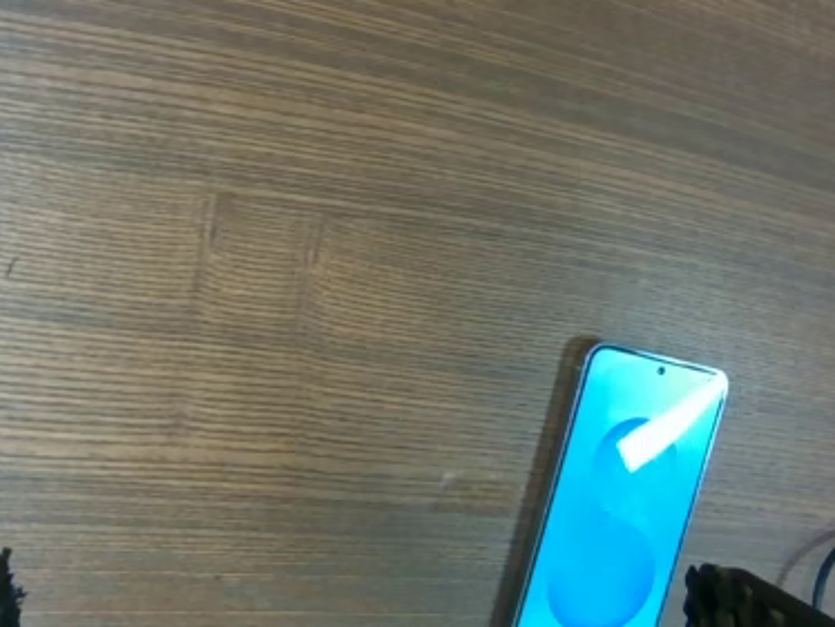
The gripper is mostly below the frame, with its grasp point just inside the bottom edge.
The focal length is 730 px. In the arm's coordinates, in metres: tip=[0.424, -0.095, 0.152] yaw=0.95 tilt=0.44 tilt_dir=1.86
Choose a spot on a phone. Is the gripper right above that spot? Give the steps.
Phone: at (646, 411)
Going straight down, the gripper lands at: (231, 386)
Offset right in the image ~ 0.167 m
Offset up in the image ~ -0.015 m
Image right, in the arm's axes = (cos(yaw), sin(yaw)) = (cos(0.95), sin(0.95)) = (0.582, 0.813)
Image up, in the arm's axes = (-sin(yaw), cos(yaw)) = (-0.813, 0.582)
Move = offset right * image right + offset up * image up = 0.167 * (0.582, 0.813) + (-0.015) * (-0.813, 0.582) = (0.109, 0.127) m
New position = tip + move = (0.424, -0.095) + (0.109, 0.127) = (0.533, 0.032) m
Length of the move = sqrt(0.109**2 + 0.127**2) = 0.167 m
Lined up (within 0.02 m)? 0.167 >= 0.02, so no
